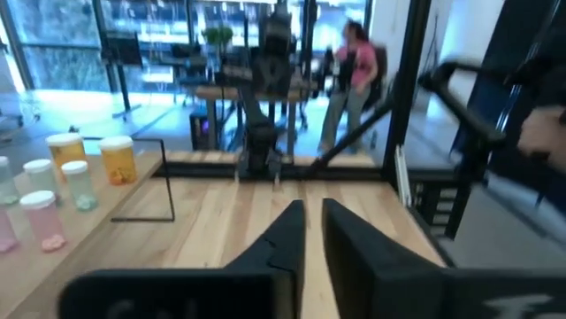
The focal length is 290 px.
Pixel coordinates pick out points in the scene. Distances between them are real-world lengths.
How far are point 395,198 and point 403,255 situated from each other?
0.706 metres

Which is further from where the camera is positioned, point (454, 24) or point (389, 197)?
point (454, 24)

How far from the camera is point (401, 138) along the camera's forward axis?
74.1 cm

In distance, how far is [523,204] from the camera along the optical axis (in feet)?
8.026

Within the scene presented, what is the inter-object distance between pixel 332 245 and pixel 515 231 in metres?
2.640

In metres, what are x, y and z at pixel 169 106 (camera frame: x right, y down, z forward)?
(-1.755, -0.831, 4.298)

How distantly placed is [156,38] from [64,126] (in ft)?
5.306

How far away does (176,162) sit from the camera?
83.9 centimetres

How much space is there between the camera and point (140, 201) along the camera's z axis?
0.667m

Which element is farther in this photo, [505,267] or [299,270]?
[505,267]

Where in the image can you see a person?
[348,84]

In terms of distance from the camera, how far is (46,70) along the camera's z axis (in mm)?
4184

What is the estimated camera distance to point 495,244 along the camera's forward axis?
193.7 cm

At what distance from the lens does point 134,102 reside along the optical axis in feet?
13.977

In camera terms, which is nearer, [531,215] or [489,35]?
[531,215]

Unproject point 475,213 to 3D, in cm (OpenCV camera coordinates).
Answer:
(152.4, 41.7, 228.5)

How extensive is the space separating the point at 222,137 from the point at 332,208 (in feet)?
8.098

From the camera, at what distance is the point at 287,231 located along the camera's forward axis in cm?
7.7
